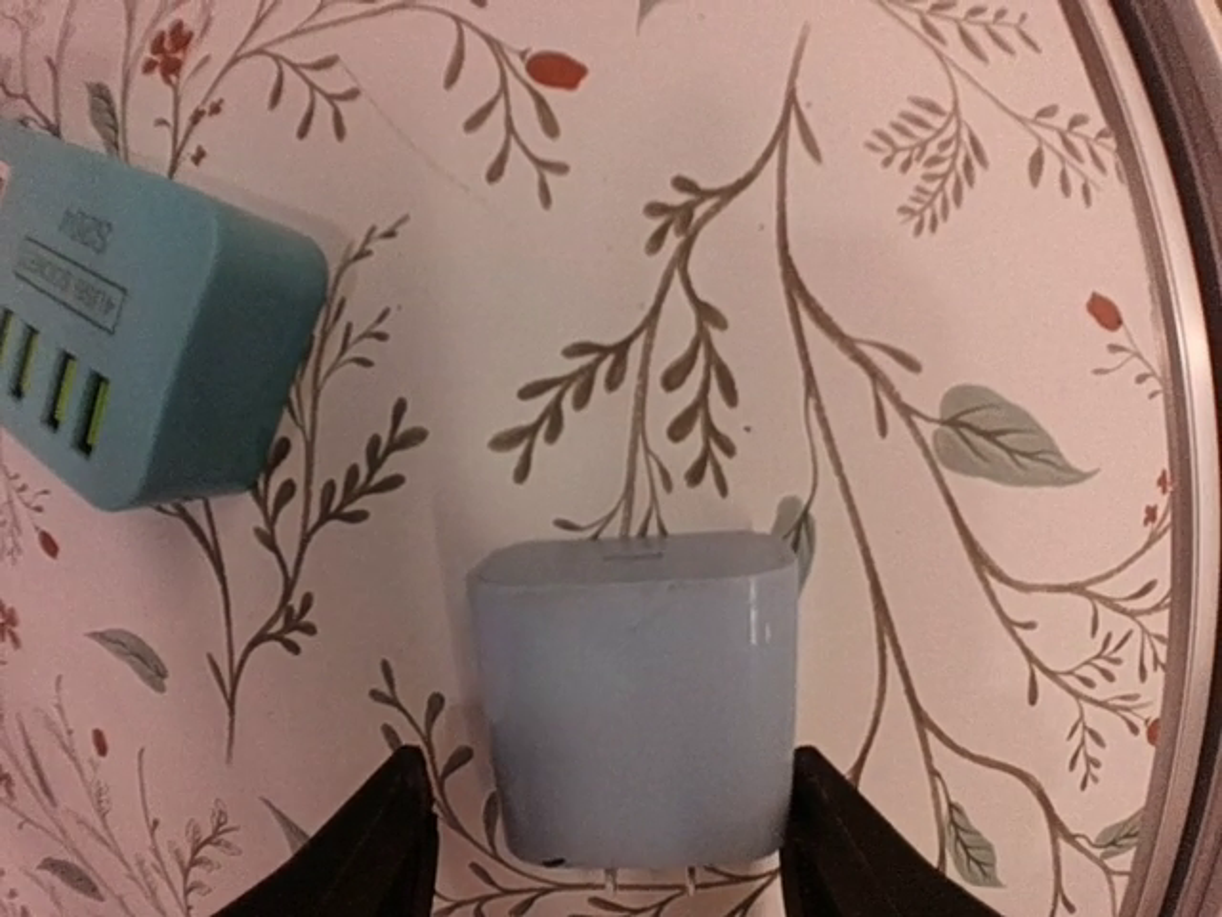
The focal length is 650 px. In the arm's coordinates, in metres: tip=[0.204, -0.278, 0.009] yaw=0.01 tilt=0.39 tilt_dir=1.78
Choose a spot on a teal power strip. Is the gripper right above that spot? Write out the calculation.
Teal power strip: at (134, 363)
Spot straight below the gripper: (607, 786)
Error right in the picture ≈ -0.063 m
Error up in the picture ≈ 0.066 m
Picture right, in the arm's axes = (cos(yaw), sin(yaw)) = (cos(0.01), sin(0.01)) = (1.000, 0.010)
Picture up, in the arm's axes = (-sin(yaw), cos(yaw)) = (-0.010, 1.000)
Move = error right × picture right + error up × picture up = -0.063 × (1.000, 0.010) + 0.066 × (-0.010, 1.000) = (-0.064, 0.065) m
New position = tip + move = (0.204, -0.278) + (-0.064, 0.065) = (0.140, -0.213) m
Length of the move = √((-0.064)² + 0.065²) = 0.091 m
Lined up (within 0.02 m)? 0.091 ≥ 0.02, so no
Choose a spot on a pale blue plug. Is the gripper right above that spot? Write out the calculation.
Pale blue plug: at (638, 700)
Spot straight below the gripper: (607, 786)
Error right in the picture ≈ 0.005 m
Error up in the picture ≈ 0.024 m
Picture right, in the arm's axes = (cos(yaw), sin(yaw)) = (cos(0.01), sin(0.01)) = (1.000, 0.010)
Picture up, in the arm's axes = (-sin(yaw), cos(yaw)) = (-0.010, 1.000)
Move = error right × picture right + error up × picture up = 0.005 × (1.000, 0.010) + 0.024 × (-0.010, 1.000) = (0.005, 0.024) m
New position = tip + move = (0.204, -0.278) + (0.005, 0.024) = (0.209, -0.254) m
Length of the move = √(0.005² + 0.024²) = 0.025 m
Lined up (within 0.02 m)? 0.025 ≥ 0.02, so no
